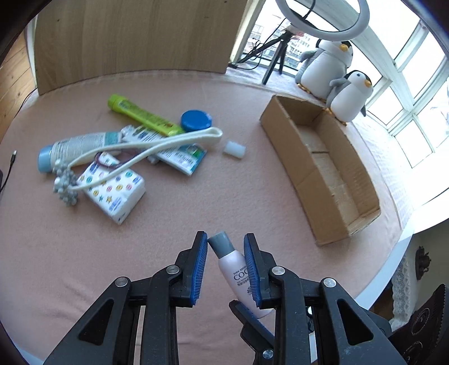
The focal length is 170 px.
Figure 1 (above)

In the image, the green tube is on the left.
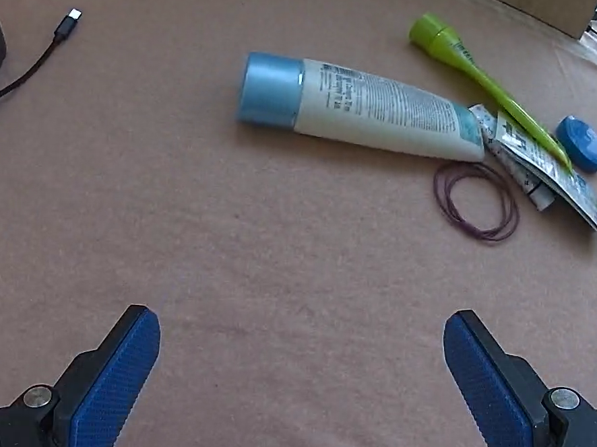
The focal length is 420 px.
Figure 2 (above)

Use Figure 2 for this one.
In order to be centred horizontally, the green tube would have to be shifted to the left.
